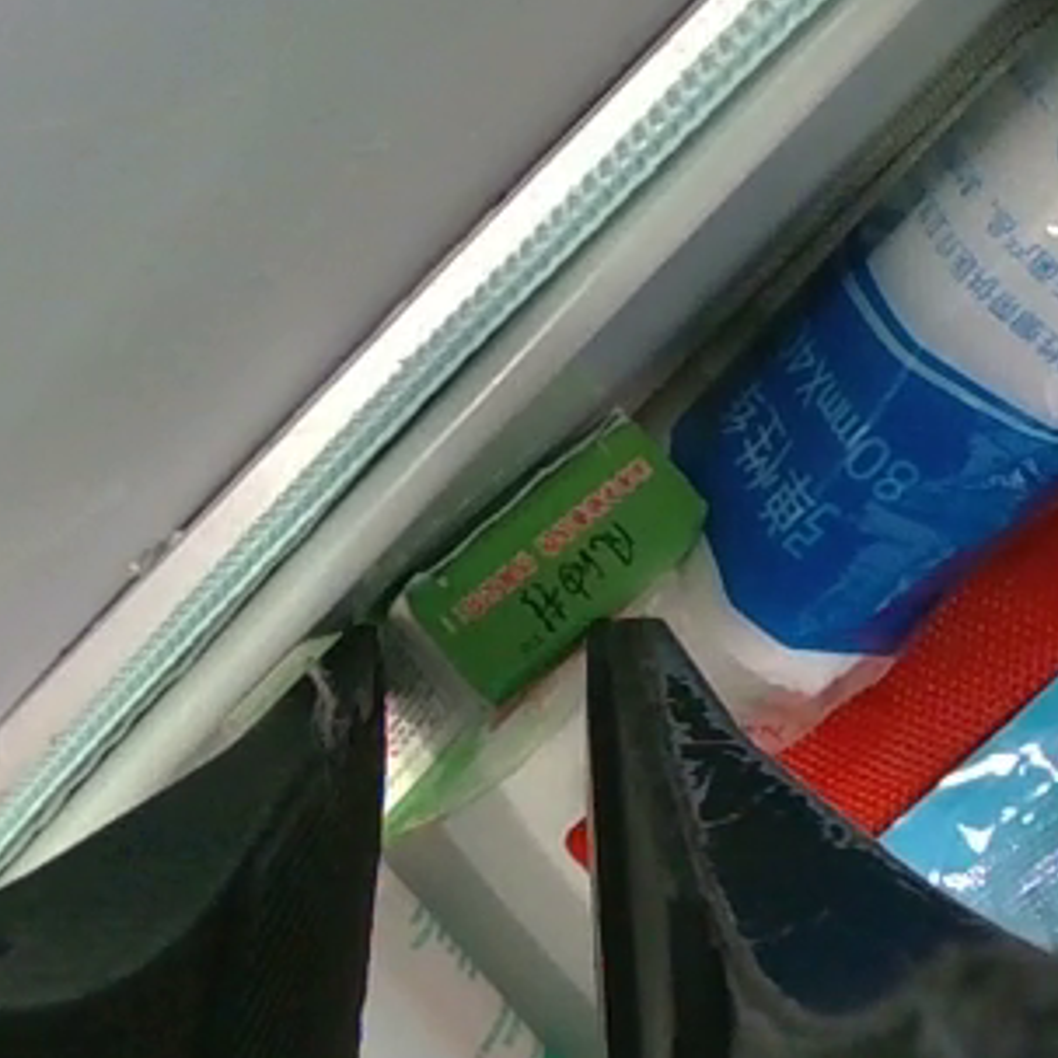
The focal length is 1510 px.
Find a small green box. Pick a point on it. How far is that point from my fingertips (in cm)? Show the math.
Where the fingertips would meet: at (516, 653), depth ≈ 14.8 cm
Small green box: at (588, 532), depth ≈ 14.0 cm
Ahead = object depth - fingertip depth = 14.0 - 14.8 = -0.8 cm
Right of the fingertips ≈ 0.7 cm
Down from the fingertips ≈ -1.3 cm
Distance = √(ahead² + right² + down²) = √((-0.8)² + 0.7² + (-1.3)²) = 1.7 cm
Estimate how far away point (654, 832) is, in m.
0.096
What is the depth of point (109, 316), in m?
0.172
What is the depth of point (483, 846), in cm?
19.9
